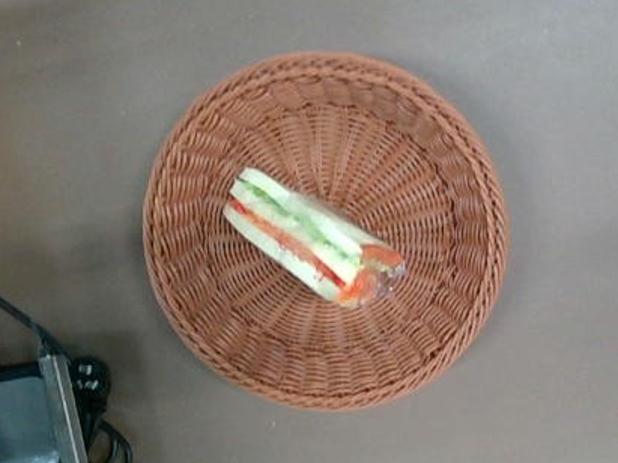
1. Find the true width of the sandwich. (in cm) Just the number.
5.4
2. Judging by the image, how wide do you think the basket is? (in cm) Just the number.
29.1
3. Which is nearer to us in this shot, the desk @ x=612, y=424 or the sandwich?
sandwich
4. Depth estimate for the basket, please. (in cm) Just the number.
51.7
